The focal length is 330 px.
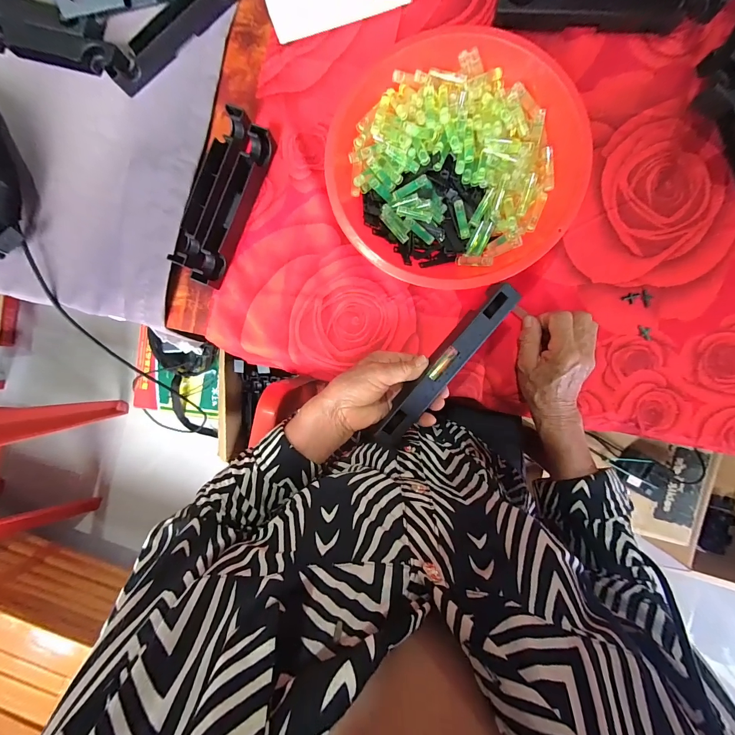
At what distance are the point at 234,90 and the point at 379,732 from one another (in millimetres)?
596

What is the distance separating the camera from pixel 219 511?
0.324m

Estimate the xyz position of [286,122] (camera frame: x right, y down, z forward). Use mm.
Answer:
(-100, -302, 407)

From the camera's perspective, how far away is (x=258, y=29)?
419mm

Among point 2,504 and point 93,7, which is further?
point 2,504

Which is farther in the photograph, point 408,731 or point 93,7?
point 93,7

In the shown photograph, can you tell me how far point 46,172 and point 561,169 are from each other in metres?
0.646

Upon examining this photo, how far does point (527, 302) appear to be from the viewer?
0.399 meters

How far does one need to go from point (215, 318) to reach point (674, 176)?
575mm

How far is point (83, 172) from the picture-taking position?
43.5cm

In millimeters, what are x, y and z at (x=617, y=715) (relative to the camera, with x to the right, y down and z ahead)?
(125, 174, 165)

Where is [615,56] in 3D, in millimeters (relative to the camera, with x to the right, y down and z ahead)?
(282, -354, 377)

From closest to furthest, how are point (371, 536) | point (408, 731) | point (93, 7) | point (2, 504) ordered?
1. point (408, 731)
2. point (371, 536)
3. point (93, 7)
4. point (2, 504)

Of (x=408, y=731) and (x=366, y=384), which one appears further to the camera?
(x=366, y=384)

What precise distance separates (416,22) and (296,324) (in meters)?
0.381

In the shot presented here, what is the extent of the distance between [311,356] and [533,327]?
26.0 centimetres

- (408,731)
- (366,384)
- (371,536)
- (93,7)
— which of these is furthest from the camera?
(93,7)

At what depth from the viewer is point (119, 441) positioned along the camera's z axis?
1067 millimetres

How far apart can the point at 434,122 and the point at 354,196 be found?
0.354 feet

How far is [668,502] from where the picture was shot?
0.696m

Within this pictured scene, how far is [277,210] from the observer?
0.415m

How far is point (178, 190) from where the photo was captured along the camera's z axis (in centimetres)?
41.7

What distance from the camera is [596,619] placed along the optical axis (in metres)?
0.212
